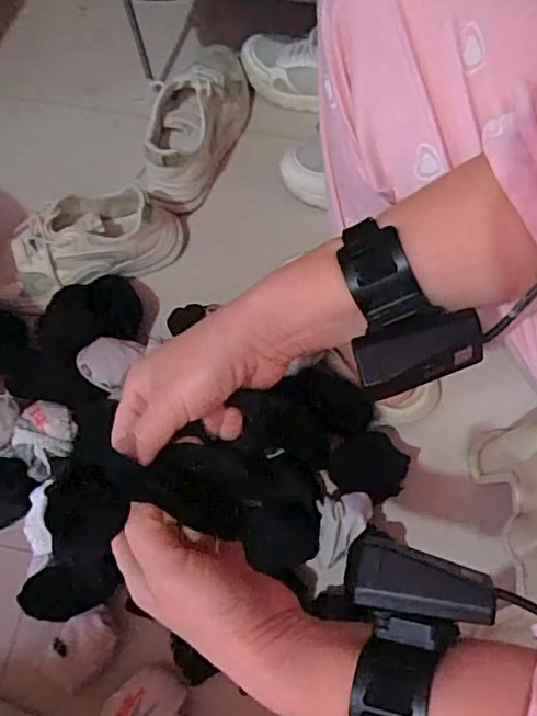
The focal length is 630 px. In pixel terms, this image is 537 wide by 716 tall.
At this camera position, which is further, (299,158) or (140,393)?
(299,158)

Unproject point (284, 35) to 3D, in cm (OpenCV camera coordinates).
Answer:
(2.4, -45.4, 89.6)

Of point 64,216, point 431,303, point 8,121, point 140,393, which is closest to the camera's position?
point 431,303

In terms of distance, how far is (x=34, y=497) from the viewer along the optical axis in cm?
68.4

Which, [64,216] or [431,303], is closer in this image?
[431,303]

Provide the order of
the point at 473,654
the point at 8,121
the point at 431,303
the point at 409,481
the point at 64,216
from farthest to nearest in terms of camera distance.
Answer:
the point at 8,121 > the point at 64,216 > the point at 409,481 > the point at 431,303 > the point at 473,654

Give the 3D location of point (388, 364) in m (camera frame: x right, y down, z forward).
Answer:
(0.065, 0.004, 0.335)

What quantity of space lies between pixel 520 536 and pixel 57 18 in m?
1.003

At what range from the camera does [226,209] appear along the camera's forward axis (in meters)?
0.836

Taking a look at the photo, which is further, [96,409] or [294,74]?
[294,74]

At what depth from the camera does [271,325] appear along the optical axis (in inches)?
14.16

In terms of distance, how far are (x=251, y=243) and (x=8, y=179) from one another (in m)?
0.429

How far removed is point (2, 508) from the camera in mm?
698

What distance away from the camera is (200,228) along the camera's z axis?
0.824m

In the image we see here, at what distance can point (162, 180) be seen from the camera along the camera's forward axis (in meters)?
0.818

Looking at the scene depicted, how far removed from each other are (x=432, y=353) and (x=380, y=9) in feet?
0.646

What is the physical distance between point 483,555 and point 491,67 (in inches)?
19.50

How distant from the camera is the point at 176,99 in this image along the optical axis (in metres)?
0.852

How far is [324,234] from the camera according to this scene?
822mm

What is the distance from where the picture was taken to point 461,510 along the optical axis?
0.666 metres

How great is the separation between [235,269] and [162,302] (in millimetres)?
101

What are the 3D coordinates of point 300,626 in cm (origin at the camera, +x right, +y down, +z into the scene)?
(1.7, 14.0, 32.3)

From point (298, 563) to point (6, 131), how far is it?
0.756m
